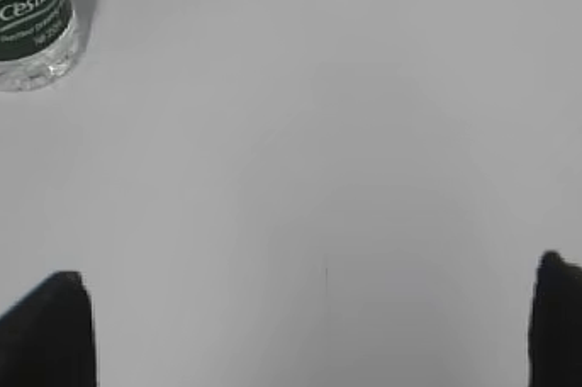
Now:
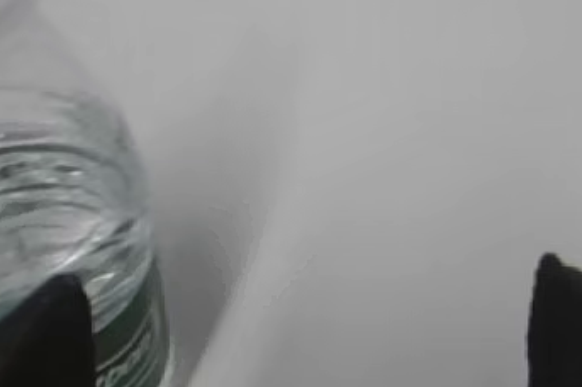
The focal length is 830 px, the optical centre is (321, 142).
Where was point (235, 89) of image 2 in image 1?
out of view
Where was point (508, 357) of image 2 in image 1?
out of view
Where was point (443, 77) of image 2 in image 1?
out of view
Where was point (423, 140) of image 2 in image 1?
out of view
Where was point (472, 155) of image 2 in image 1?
out of view
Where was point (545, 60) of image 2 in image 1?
out of view
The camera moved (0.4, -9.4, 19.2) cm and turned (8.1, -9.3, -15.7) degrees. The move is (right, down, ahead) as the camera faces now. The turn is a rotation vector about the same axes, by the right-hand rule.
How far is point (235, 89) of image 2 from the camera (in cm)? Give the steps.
In image 1: out of view, so can't triangulate
Depth: about 36.0 cm
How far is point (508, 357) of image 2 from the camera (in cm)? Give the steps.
In image 1: out of view, so can't triangulate
Depth: about 28.1 cm
